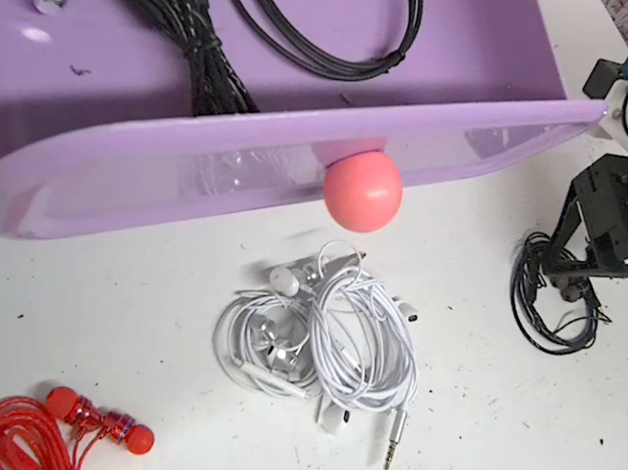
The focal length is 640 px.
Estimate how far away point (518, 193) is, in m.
0.506
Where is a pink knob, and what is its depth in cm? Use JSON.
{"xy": [360, 181], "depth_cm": 18.6}
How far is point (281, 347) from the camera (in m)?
0.333
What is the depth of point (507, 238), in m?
0.478
